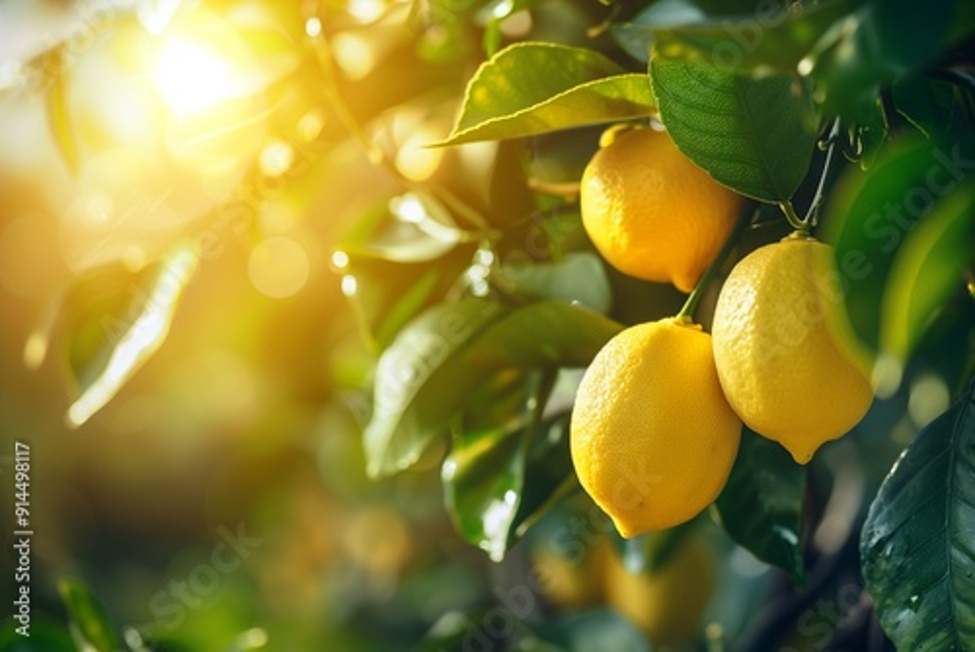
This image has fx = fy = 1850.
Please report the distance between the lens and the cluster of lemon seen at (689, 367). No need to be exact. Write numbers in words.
sixty-eight centimetres
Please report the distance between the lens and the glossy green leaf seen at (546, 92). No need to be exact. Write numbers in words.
seventy-three centimetres
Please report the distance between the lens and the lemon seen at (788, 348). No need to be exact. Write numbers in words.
sixty-five centimetres
